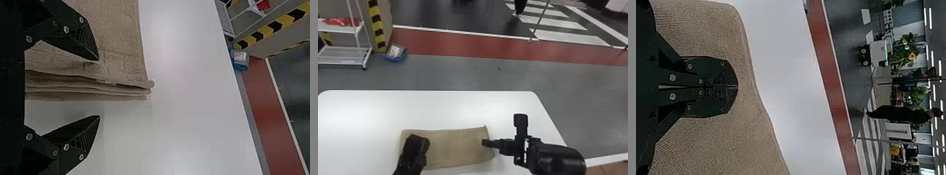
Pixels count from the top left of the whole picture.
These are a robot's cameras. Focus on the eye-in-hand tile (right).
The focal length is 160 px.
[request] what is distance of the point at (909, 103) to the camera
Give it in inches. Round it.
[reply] 412
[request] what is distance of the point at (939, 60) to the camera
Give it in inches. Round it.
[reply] 320
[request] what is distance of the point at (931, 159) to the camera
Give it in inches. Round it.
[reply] 339
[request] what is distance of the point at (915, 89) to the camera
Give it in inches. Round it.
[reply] 425
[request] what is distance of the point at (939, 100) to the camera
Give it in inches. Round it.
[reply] 348
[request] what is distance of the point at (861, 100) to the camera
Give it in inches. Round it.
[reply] 175
